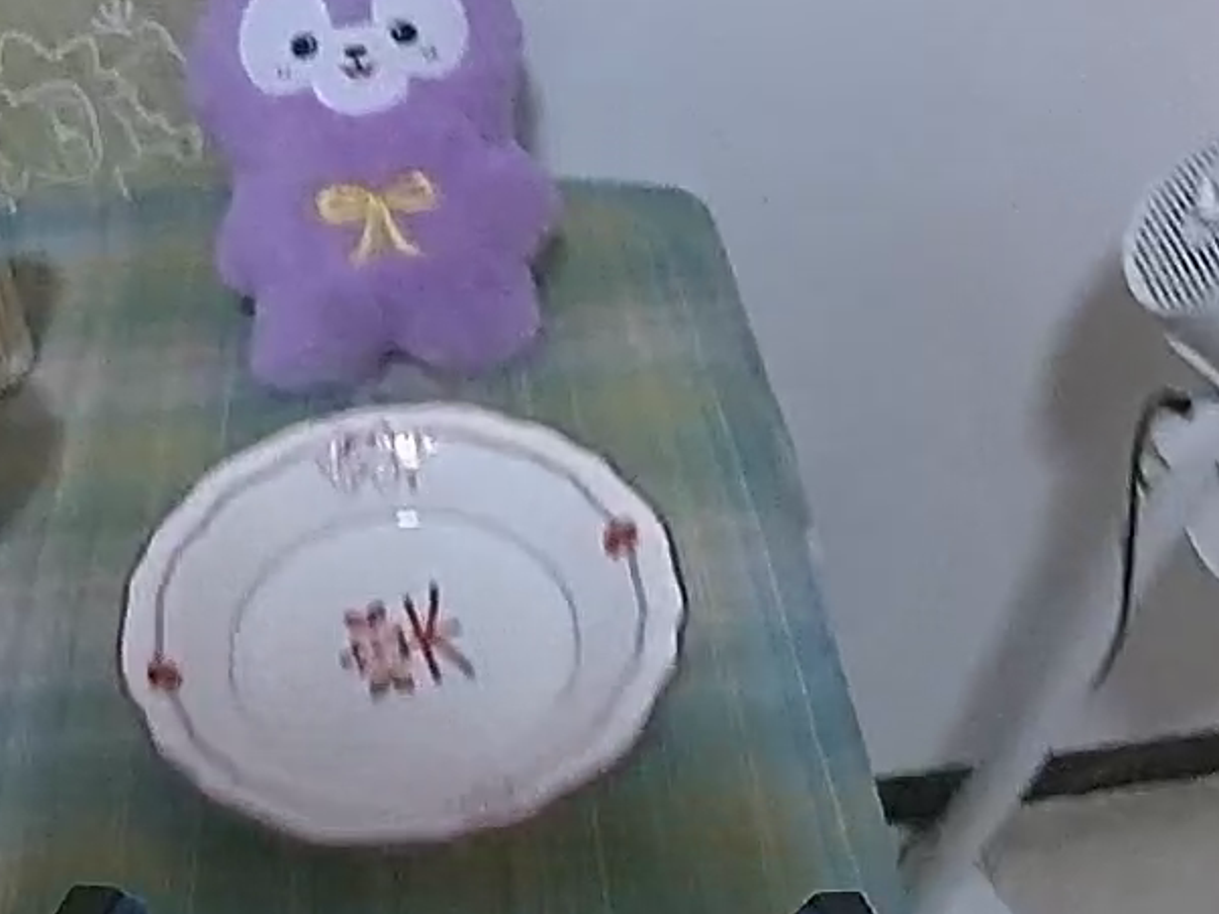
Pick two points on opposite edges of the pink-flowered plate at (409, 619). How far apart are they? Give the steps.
Real size: about 17.3 cm
Opposite edges: (124, 624), (680, 624)
Apparent size = 680 - 124 = 556 px
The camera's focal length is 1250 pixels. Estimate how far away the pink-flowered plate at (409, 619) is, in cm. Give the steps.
Depth = focal length * real size / apparent size = 1250 * 17.3 / 556 = 38.9 cm
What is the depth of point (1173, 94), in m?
0.56
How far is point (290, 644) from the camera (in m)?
0.41
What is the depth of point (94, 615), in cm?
42.8
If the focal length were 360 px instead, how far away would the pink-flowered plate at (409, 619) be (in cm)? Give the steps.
Depth = focal length * real size / apparent size = 360 * 17.3 / 556 = 11.2 cm
